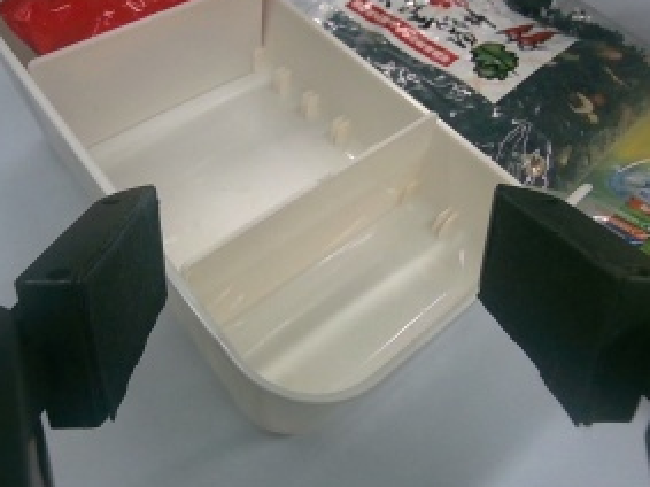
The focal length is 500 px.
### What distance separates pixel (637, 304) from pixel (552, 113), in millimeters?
Between pixel (637, 304) and pixel (552, 113), the distance is 228 mm.

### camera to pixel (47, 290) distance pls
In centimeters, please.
From the viewpoint of this photo, pixel (47, 290) is 6.9 cm away.

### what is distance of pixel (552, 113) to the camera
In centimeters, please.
The camera is separated from pixel (552, 113) by 27.5 cm.

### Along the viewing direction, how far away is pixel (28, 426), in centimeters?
Pixel (28, 426) has a depth from the camera of 5.4 cm.

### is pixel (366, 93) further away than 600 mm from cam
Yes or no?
no

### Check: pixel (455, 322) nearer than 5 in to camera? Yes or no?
no

